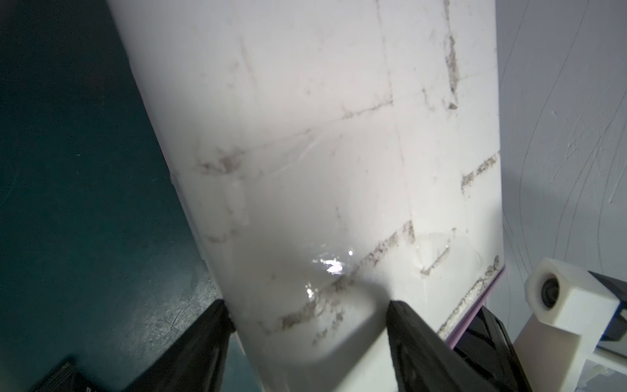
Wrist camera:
If you stretched a string from pixel (197, 328) straight to pixel (441, 198), how long would it be?
Around 120 mm.

Guess how far pixel (348, 350) is from the lens.
Around 94 mm.

If I'm looking through this camera, how far away is pixel (396, 323)?
Around 90 mm.

How far into the scene is pixel (380, 69), counting from the camera?
Around 82 mm.

Let me know the depth of pixel (442, 328).
Around 125 mm.

